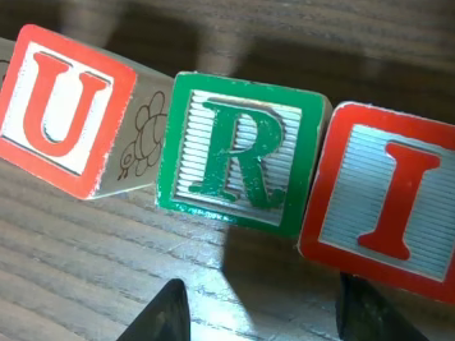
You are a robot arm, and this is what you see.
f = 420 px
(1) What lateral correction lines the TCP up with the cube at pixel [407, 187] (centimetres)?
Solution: 3 centimetres right
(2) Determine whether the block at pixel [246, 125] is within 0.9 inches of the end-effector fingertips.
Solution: no
